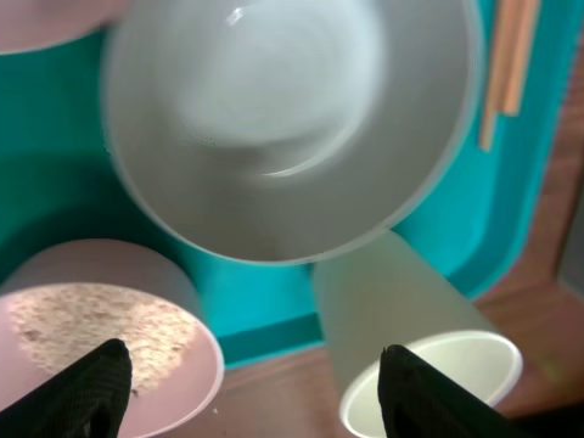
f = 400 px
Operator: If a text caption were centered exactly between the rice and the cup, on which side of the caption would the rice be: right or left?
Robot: Left
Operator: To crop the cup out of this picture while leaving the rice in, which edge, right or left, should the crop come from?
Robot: Right
